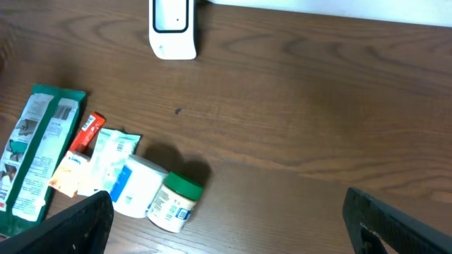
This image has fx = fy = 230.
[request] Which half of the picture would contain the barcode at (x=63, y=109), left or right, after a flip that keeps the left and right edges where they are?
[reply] left
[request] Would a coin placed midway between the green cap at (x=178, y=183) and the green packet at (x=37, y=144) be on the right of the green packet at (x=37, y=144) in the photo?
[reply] yes
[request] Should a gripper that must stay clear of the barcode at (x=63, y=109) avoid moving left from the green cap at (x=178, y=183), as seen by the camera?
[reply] yes
